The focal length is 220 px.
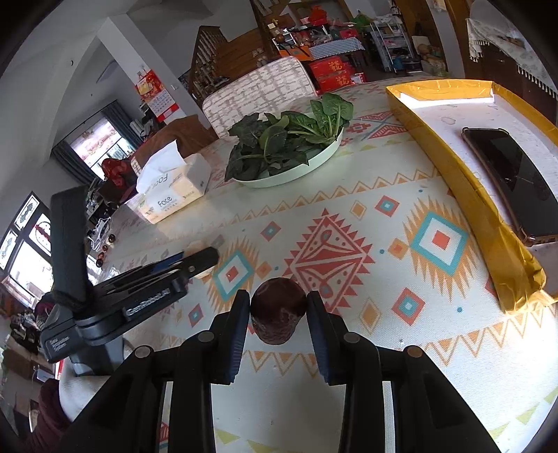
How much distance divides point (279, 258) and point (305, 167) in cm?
10.9

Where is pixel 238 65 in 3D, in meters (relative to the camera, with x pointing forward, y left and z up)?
(2.727, 0.642, 3.018)

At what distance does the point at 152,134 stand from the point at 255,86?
251.9 centimetres

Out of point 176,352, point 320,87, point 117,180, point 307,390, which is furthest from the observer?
point 117,180

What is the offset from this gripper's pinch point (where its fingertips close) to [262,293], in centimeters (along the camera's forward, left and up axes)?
(-1.2, 0.9, 0.7)

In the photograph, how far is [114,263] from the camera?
409mm

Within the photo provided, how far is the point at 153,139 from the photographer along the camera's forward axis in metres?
0.761

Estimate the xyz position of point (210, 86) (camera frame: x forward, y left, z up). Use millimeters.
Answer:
(2779, 1085, 2585)

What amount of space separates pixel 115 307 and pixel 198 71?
382.7 cm

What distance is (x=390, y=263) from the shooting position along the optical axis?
136mm

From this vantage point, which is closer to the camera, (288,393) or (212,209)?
(288,393)

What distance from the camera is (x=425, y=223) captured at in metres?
0.137

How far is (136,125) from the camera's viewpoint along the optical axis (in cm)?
516.6

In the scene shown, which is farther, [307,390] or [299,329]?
[299,329]

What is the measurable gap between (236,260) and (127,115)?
800.7cm

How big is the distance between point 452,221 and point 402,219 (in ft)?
0.145

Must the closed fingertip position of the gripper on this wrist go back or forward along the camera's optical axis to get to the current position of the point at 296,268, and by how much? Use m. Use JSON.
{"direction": "forward", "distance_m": 0.044}

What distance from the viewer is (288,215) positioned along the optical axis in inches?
8.50

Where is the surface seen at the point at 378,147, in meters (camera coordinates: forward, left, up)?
(0.214, -0.121, 0.110)

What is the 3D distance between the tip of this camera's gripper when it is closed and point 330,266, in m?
0.053

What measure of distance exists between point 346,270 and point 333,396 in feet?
0.294

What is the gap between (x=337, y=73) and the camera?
145.9 cm

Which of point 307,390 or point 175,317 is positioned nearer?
point 307,390

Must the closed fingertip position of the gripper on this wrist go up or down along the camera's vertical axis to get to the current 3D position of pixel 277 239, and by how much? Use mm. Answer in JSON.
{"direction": "up", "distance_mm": 38}

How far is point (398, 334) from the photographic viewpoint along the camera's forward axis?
10.6 centimetres

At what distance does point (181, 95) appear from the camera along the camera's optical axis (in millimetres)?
2002

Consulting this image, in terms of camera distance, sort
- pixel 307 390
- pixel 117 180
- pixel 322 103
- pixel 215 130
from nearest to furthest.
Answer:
1. pixel 307 390
2. pixel 322 103
3. pixel 215 130
4. pixel 117 180
